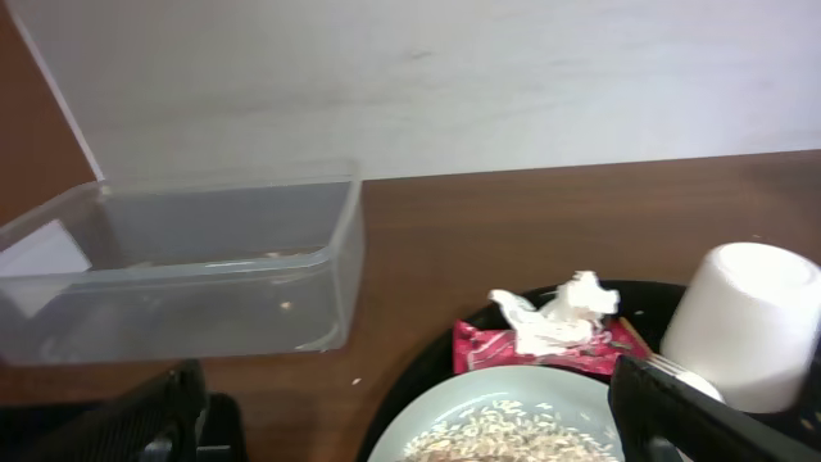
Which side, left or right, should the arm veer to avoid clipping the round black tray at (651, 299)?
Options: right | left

left

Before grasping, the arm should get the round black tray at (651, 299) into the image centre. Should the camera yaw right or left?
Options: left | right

right

